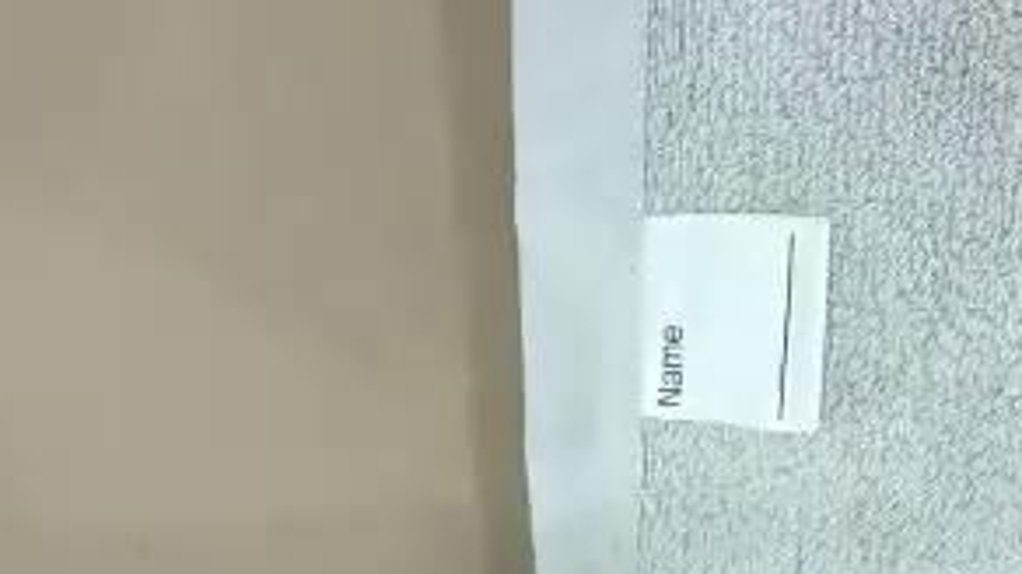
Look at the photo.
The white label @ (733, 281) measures 1.0 inches across.
